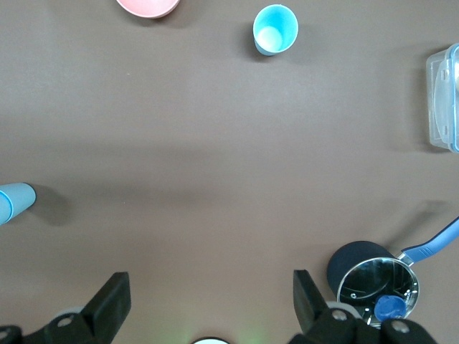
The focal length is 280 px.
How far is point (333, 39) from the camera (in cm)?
54.6
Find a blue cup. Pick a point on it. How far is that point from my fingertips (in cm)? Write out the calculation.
Where the fingertips would meet: at (213, 274), depth ~ 16.4 cm
Blue cup: at (276, 23), depth ~ 50.5 cm
Ahead = object depth - fingertip depth = 50.5 - 16.4 = 34.1 cm
Right of the fingertips ~ 9.4 cm
Down from the fingertips ~ -33.5 cm
Straight-line distance = sqrt(ahead**2 + right**2 + down**2) = sqrt(34.1**2 + 9.4**2 + (-33.5)**2) = 48.7 cm
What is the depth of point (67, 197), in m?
0.616
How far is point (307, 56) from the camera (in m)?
0.554
